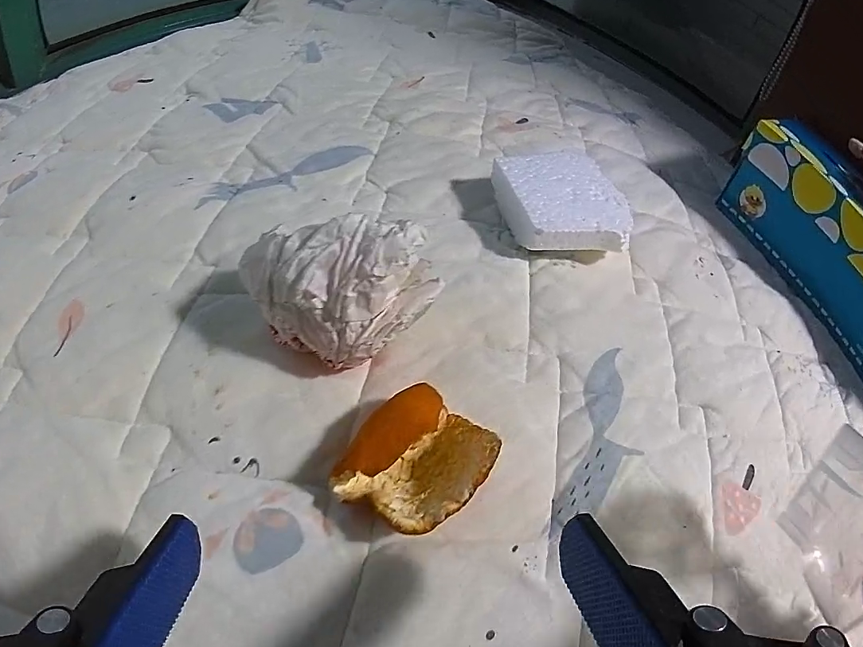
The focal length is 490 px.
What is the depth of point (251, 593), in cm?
13.8
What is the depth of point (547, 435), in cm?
17.7
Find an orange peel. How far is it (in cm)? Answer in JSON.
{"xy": [417, 462], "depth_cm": 14.8}
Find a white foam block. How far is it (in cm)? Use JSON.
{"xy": [560, 200], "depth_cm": 21.5}
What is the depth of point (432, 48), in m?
0.364
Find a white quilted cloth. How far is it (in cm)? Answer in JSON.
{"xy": [59, 323], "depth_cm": 18.0}
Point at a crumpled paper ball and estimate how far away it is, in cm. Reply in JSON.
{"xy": [337, 291], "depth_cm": 14.9}
